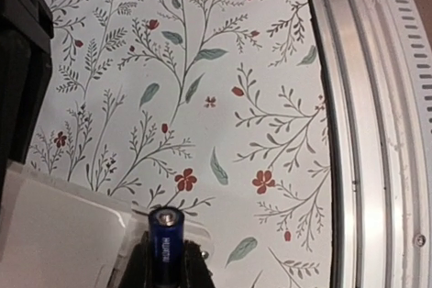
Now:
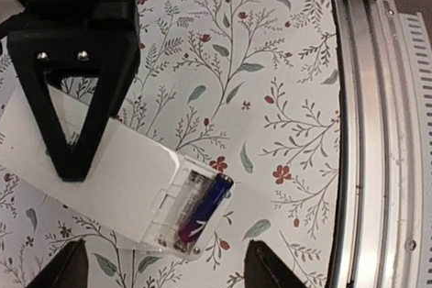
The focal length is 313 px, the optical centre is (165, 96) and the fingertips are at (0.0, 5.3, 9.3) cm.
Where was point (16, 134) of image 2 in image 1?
out of view
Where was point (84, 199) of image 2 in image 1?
out of view
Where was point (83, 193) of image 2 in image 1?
out of view
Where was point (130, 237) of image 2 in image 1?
out of view
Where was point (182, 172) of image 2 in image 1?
[129, 238]
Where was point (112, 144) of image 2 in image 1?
[20, 207]
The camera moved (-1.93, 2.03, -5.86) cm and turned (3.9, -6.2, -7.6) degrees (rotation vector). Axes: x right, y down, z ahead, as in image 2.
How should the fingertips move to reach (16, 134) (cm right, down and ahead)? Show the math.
Match in image 1: out of view, so can't triangulate
Depth: about 15.7 cm
Right of the camera: about -8.1 cm
Down from the camera: about 2.0 cm
Offset = (right, down, depth) - fingertips = (-8.1, 2.0, 15.7) - (0.0, 5.3, 9.3) = (-8.1, -3.3, 6.4) cm
Between the fingers? no
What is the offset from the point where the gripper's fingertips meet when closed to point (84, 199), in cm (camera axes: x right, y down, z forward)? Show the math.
Match in image 1: out of view, so can't triangulate
Depth: about 15.6 cm
Right of the camera: about -4.2 cm
Down from the camera: about 5.4 cm
Offset = (right, down, depth) - fingertips = (-4.2, 5.4, 15.6) - (0.0, 5.3, 9.3) = (-4.2, 0.1, 6.3) cm
Between the fingers? no
